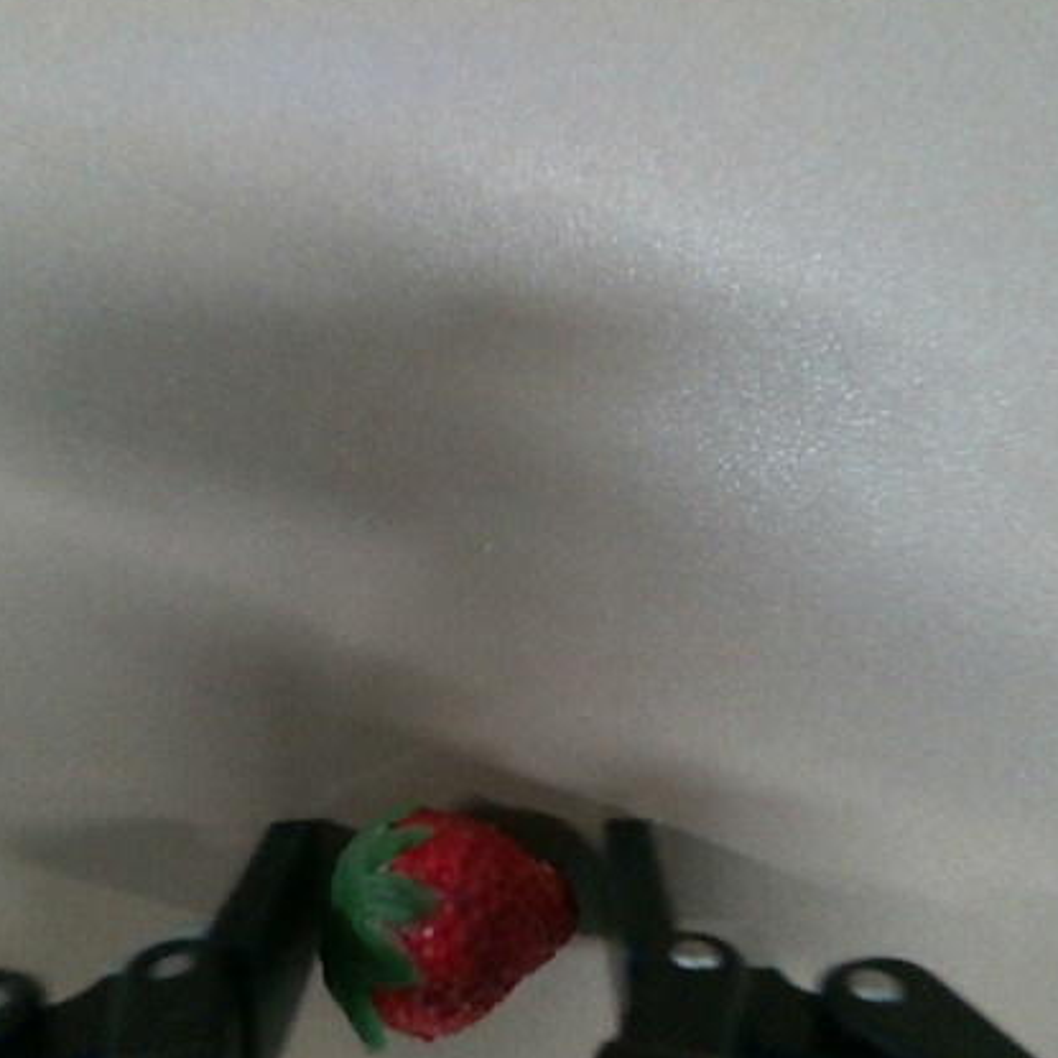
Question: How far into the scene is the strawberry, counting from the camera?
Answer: about 128 millimetres

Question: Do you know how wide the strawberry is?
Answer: about 31 millimetres

